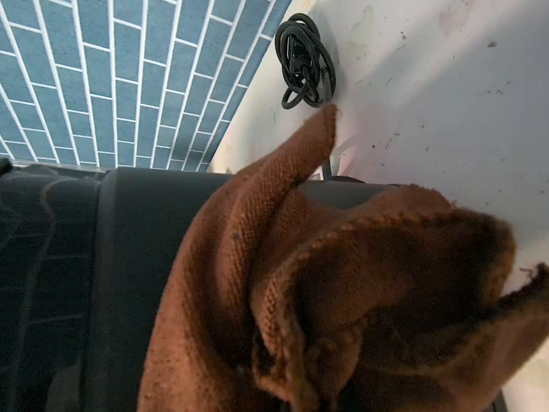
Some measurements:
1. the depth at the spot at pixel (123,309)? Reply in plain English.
The camera sees the spot at pixel (123,309) at a depth of 9.9 cm.
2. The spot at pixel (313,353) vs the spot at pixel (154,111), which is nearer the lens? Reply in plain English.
For the spot at pixel (313,353) versus the spot at pixel (154,111), closer to the camera is the spot at pixel (313,353).
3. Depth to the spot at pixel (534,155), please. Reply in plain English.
The distance between the lens and the spot at pixel (534,155) is 13.5 cm.
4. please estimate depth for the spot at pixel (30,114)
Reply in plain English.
The z-distance from the camera to the spot at pixel (30,114) is 63.3 cm.
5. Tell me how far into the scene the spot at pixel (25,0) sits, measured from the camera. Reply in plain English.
The depth of the spot at pixel (25,0) is 43.2 cm.
